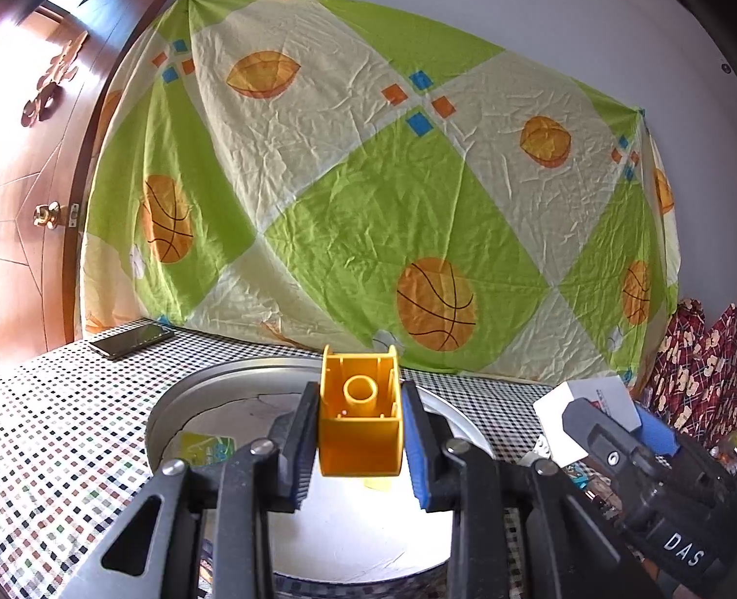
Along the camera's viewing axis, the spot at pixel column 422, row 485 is 2.8 in out.
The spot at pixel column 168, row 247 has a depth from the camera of 17.6 in.
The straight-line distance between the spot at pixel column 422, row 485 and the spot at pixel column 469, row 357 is 19.5 in.
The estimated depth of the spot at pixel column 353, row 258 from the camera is 18.9 in.
